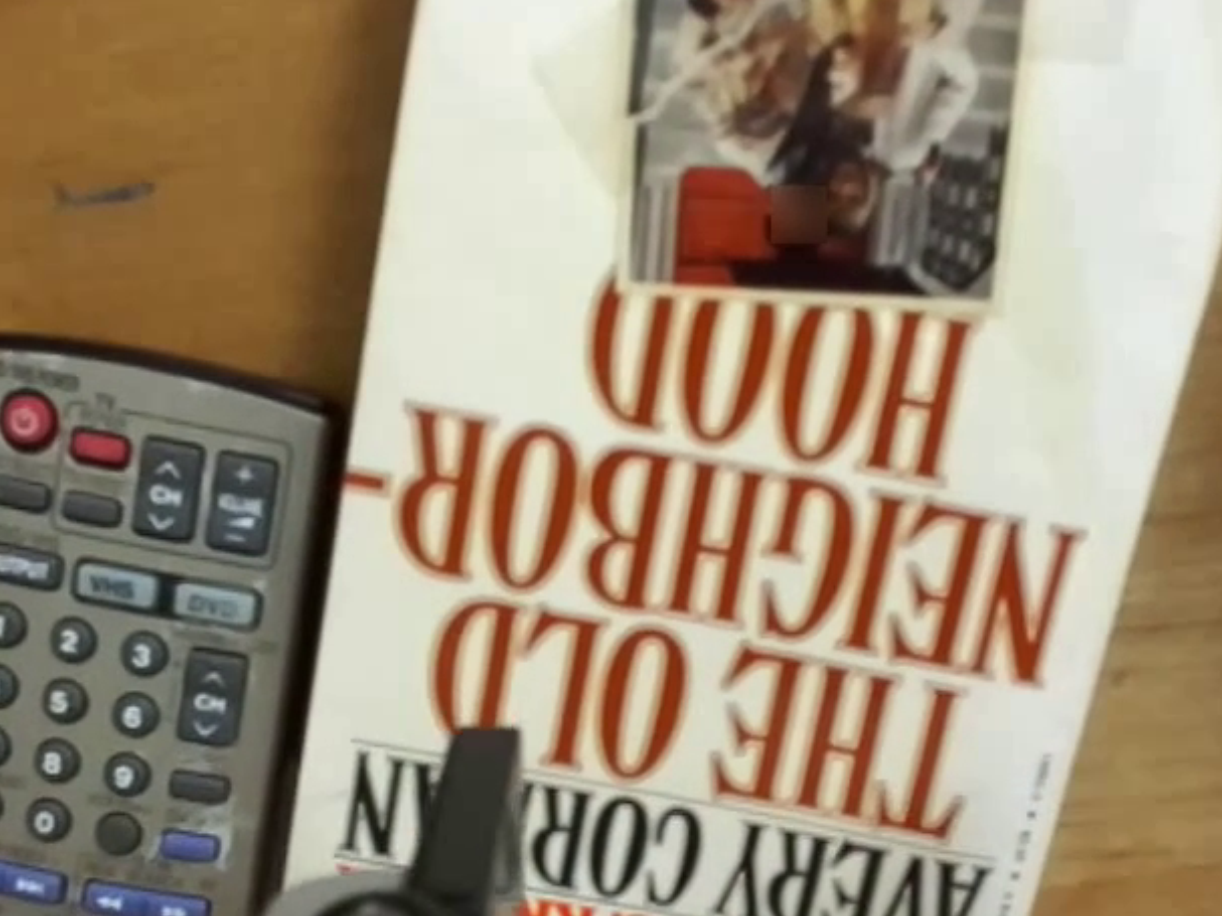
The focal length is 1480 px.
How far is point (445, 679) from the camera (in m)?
0.206
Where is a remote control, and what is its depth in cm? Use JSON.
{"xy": [145, 510], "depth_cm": 20.7}
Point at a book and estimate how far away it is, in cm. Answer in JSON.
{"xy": [826, 131], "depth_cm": 18.7}
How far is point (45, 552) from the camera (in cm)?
21.0
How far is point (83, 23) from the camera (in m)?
0.206
